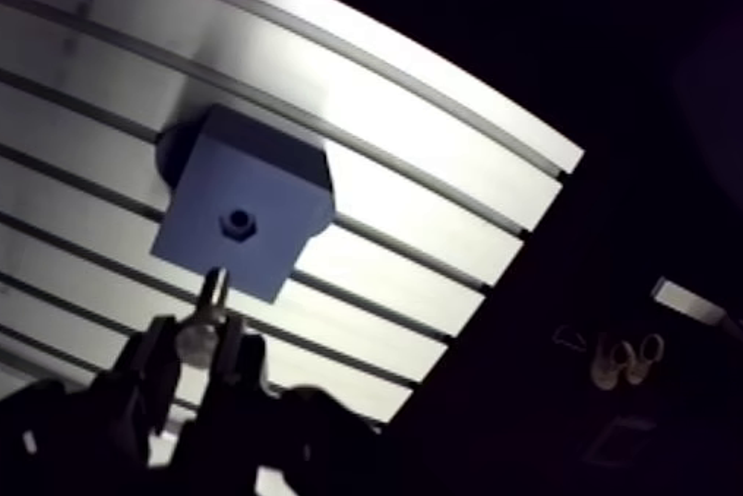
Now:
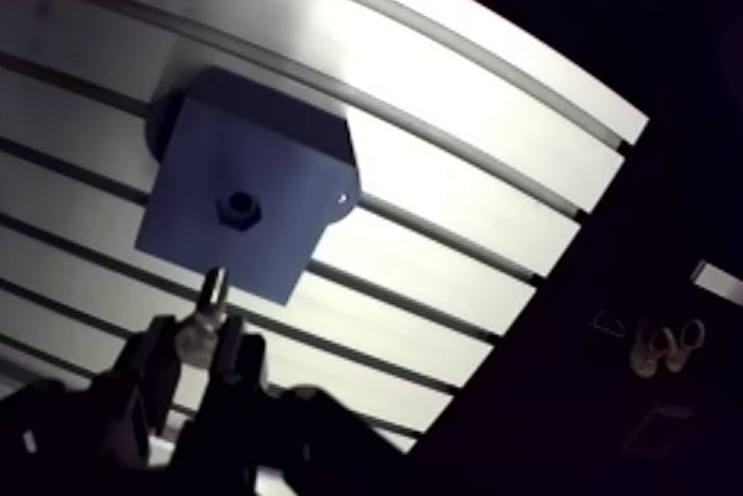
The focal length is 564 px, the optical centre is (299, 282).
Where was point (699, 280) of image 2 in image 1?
[659, 296]
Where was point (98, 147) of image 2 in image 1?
[114, 167]
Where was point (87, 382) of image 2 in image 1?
[89, 381]
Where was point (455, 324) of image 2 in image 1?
[415, 326]
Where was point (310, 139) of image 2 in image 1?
[296, 169]
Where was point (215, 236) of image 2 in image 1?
[217, 246]
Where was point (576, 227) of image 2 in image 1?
[520, 244]
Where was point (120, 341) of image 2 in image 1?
[123, 338]
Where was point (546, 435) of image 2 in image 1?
[508, 445]
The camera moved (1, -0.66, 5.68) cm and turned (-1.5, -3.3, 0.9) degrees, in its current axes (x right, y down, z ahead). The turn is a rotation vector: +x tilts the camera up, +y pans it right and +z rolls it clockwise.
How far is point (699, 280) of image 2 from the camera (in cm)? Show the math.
Same point in image 1: (659, 296)
Lens distortion: too large to triangulate
Depth: about 141.3 cm
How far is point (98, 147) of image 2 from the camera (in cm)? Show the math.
Same point in image 1: (114, 167)
Lens distortion: too large to triangulate
Depth: about 29.0 cm
